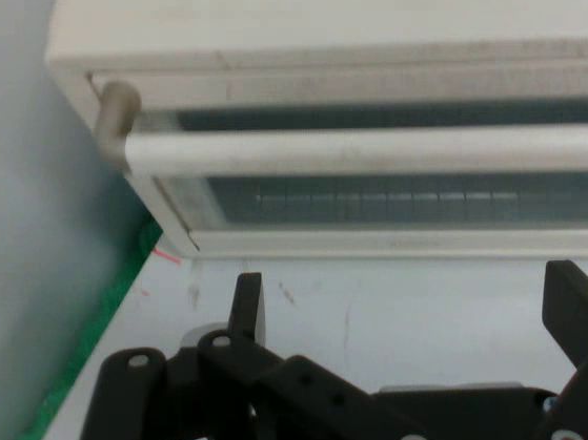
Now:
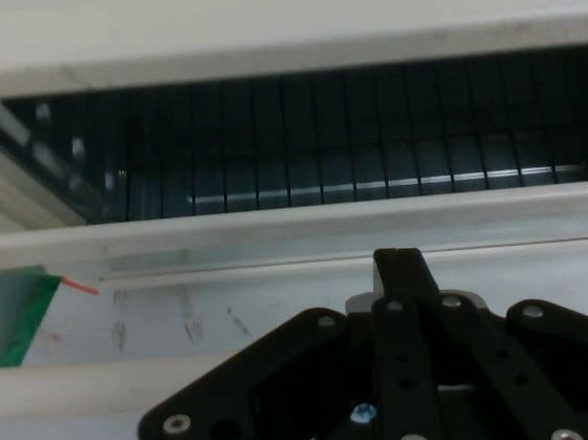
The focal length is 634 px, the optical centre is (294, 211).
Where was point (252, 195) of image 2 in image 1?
[307, 197]
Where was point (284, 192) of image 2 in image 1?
[332, 196]
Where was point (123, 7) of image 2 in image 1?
[255, 23]
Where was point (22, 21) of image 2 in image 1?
[196, 26]
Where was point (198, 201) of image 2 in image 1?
[264, 199]
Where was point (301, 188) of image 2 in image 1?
[347, 193]
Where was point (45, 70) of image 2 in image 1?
[206, 55]
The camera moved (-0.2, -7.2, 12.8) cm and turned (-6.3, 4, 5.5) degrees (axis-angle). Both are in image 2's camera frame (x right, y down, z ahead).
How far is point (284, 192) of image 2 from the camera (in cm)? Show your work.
Match in image 1: (332, 196)
Lens distortion: small
Without the rotation = (332, 196) rotated by (6.3, -4, -5.5) degrees = (283, 124)
Shift in y = 124 - 192 = -68 px
Pixels from centre = 124 - 211 = -87 px
Depth = (focal length × move down - pixels from centre × move ahead) / shift = (634 × (-7.2) - (-87) × 12.8) / (-68) = (-4564.8 - (-1113.6)) / (-68) = -3451.2 / (-68) = 50.8 cm
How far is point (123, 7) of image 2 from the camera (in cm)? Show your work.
Match in image 1: (255, 23)
Lens distortion: small
Without the rotation = (255, 23) rotated by (6.3, -4, -5.5) degrees = (186, -50)
Shift in x = 186 - 123 = 63 px
Pixels from centre = 186 - 294 = -108 px
Depth = (focal length × move right - pixels from centre × move ahead) / shift = (634 × (-0.2) - (-108) × 12.8) / 63 = (-126.8 - (-1382.4)) / 63 = 1255.6 / 63 = 19.9 cm
